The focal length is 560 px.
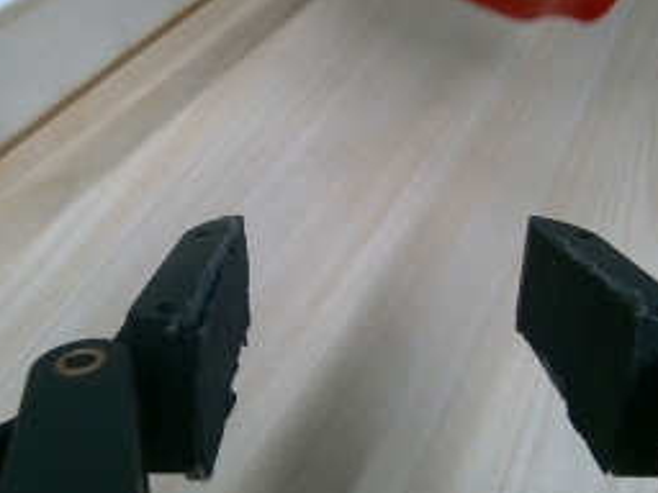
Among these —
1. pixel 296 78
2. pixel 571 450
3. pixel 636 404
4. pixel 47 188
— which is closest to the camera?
pixel 636 404

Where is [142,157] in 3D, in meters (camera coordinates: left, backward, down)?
(0.060, -0.179, -0.029)

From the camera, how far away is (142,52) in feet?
0.656

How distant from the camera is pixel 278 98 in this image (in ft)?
0.642

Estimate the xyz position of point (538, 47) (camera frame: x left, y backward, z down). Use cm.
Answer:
(-8.5, -22.0, -8.0)

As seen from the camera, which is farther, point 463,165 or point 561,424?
point 463,165

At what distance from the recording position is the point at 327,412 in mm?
148

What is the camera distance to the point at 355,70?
0.674 ft

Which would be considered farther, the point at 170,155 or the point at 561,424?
the point at 170,155

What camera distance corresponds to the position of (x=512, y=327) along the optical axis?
0.535 feet

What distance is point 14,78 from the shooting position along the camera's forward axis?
0.504 ft

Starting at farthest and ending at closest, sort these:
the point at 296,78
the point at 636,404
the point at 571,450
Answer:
the point at 296,78 > the point at 571,450 > the point at 636,404

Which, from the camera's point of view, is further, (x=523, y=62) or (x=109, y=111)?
(x=523, y=62)

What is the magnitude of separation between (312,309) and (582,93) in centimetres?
13.7

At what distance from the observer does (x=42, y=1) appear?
0.145 metres

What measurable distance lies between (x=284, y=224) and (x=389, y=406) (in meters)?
0.062

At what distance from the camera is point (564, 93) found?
8.23 inches

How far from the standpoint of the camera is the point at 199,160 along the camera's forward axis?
0.593 feet

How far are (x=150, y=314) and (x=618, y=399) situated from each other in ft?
0.202

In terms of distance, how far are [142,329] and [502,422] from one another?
0.365 feet

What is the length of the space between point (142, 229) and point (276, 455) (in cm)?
7.6

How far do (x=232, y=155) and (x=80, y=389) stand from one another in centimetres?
12.8

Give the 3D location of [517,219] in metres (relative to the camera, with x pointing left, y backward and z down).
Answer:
(-0.062, -0.181, -0.009)
